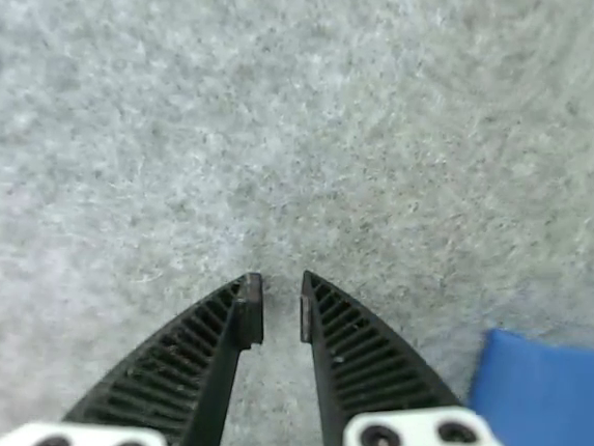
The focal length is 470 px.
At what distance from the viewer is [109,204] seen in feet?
0.391

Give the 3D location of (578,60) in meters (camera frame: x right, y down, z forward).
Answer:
(0.076, -0.044, 0.126)

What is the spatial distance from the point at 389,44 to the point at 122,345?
0.349 feet

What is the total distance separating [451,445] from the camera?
0.073 m

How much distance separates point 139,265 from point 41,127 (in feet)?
0.135

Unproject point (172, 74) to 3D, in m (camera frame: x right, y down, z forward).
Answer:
(-0.031, -0.037, 0.114)

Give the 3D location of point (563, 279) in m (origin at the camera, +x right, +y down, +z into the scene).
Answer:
(0.079, 0.017, 0.140)

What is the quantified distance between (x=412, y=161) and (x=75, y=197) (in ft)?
0.289

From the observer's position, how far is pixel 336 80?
0.120 meters

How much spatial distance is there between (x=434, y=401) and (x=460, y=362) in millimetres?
66

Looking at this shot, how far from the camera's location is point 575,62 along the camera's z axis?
0.414 ft

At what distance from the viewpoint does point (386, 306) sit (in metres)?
0.135

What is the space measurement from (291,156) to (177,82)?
3.4cm

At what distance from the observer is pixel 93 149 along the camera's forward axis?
0.116 m

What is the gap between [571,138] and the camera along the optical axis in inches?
5.15

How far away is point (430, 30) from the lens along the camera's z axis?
4.71 inches

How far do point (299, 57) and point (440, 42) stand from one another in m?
0.037

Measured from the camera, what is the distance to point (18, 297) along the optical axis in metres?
0.122
